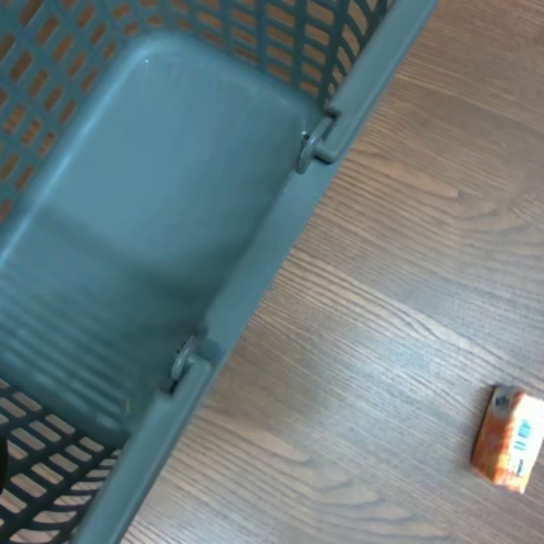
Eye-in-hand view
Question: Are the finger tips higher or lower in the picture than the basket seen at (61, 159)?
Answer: The finger tips are lower in the picture.

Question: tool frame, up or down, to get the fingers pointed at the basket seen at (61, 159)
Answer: In the gripper's frame, pointing straight at the basket seen at (61, 159) requires the gripper to move down.

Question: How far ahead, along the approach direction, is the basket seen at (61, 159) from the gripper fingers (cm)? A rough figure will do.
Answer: It's 40 cm.

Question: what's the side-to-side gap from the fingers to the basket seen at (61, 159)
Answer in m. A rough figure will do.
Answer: For the basket seen at (61, 159): 0.20 m to the left.

